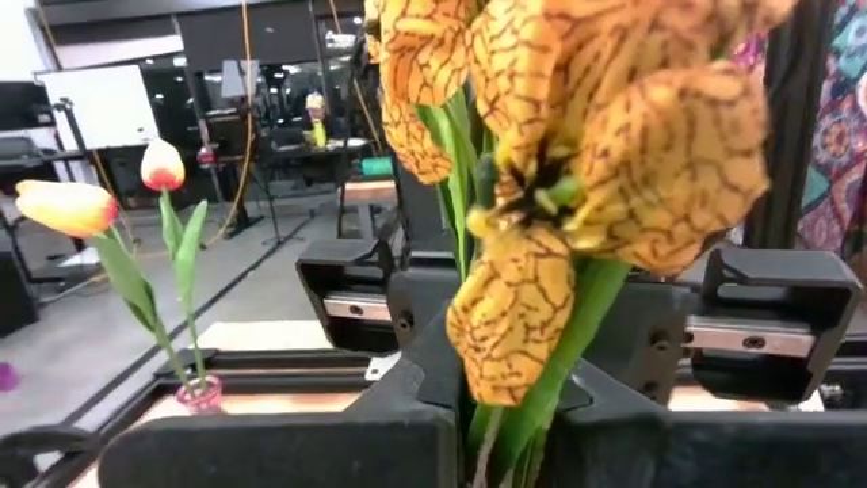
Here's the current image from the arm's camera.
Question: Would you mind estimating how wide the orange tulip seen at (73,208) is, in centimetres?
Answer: Looks like 3 centimetres.

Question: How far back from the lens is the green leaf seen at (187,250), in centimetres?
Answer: The green leaf seen at (187,250) sits about 39 centimetres away.

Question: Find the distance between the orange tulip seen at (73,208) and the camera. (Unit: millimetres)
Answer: It's 258 millimetres away.

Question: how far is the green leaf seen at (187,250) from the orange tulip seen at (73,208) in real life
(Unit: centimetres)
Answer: I get 13 centimetres.

